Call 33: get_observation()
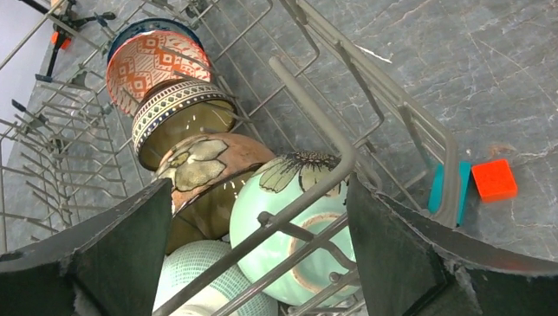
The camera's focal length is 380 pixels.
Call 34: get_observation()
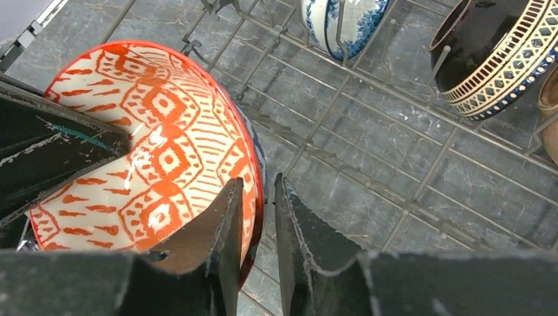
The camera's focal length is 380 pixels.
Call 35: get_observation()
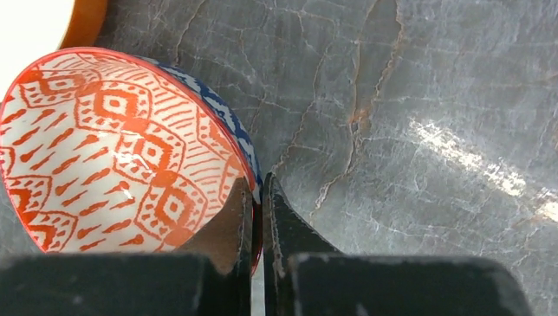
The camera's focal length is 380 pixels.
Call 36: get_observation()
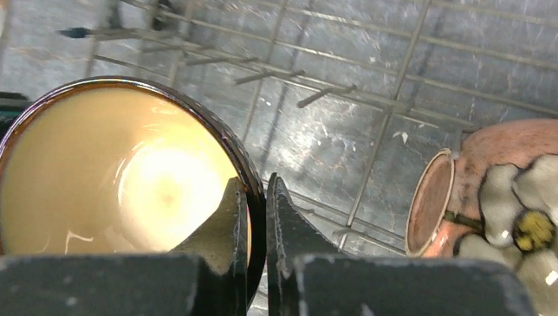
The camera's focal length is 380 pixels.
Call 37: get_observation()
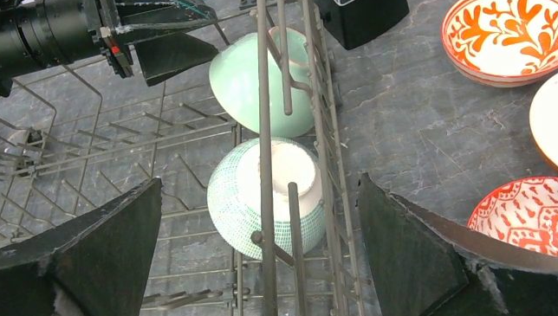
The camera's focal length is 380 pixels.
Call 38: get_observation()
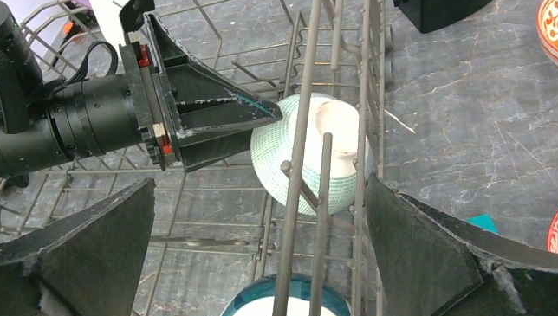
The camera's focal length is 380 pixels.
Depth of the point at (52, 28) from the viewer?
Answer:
32.1 inches
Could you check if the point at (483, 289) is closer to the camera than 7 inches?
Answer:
yes
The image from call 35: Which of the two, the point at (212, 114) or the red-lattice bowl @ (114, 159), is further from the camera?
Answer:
the red-lattice bowl @ (114, 159)
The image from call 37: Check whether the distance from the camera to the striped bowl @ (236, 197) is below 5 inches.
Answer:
no
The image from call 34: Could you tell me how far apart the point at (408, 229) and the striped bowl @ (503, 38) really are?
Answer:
7.4 inches
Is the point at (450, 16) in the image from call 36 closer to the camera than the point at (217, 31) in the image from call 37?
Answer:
yes
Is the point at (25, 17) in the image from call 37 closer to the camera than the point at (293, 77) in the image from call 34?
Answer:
yes
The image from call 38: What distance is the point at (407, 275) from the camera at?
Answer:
4.3 inches
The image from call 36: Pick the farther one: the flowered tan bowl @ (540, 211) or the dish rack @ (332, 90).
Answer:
the dish rack
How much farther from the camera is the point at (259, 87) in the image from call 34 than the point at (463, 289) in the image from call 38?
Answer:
13.5 inches
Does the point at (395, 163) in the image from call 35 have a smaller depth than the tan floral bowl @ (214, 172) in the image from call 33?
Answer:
yes
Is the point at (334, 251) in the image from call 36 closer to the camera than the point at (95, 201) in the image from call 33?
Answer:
yes
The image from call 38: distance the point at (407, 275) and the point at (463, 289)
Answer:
1.2 inches
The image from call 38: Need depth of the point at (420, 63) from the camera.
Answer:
17.0 inches
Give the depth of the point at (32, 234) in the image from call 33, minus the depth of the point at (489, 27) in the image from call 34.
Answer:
13.8 inches
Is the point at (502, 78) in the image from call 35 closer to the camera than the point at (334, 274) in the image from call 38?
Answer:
yes
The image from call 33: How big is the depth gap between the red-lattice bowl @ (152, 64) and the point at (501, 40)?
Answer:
2.3 inches
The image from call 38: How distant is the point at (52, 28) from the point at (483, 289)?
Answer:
38.7 inches
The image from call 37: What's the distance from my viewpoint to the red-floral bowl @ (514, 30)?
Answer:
15.2 inches
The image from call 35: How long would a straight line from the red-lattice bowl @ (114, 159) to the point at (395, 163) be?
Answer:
5.2 inches
